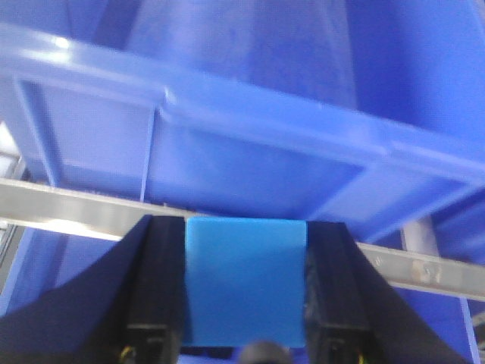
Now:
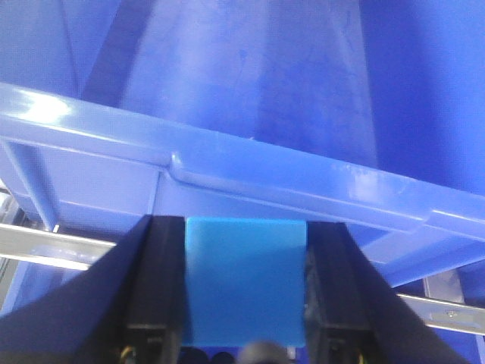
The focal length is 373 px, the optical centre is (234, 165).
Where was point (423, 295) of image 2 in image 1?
[401, 248]
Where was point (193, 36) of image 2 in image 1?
[184, 17]
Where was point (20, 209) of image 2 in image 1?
[27, 168]
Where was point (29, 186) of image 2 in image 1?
[36, 133]
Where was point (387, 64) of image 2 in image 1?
[368, 42]
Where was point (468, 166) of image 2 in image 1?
[438, 124]
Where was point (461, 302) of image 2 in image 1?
[437, 254]
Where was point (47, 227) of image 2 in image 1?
[51, 184]
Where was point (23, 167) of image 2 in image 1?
[31, 115]
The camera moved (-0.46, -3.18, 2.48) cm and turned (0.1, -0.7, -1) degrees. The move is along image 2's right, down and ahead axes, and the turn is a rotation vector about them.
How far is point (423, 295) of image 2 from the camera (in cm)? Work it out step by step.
Match in image 1: (401, 248)
Lens distortion: small
Corrected for the turn = (401, 248) rotated by (-0.1, 0.7, 1) degrees = (405, 252)
Disparity in y = 252 − 295 = -43 px
Pixels from centre = 252 − 165 = 87 px
Depth = (focal length × move down − pixels from centre × move ahead) / disparity = (373 × (-3.18) − 87 × 2.48) / (-43) = (-1186.14 − 215.76) / (-43) = -1401.9 / (-43) = 32.6 cm
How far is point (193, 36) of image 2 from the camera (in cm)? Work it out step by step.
Match in image 1: (184, 17)
Lens distortion: small
Corrected for the turn = (184, 17) rotated by (-0.1, 0.7, 1) degrees = (191, 17)
Disparity in y = 17 − 36 = -19 px
Pixels from centre = 17 − 165 = -148 px
Depth = (focal length × move down − pixels from centre × move ahead) / disparity = (373 × (-3.18) − (-148) × 2.48) / (-19) = (-1186.14 − (-367.04)) / (-19) = -819.1 / (-19) = 43.1 cm
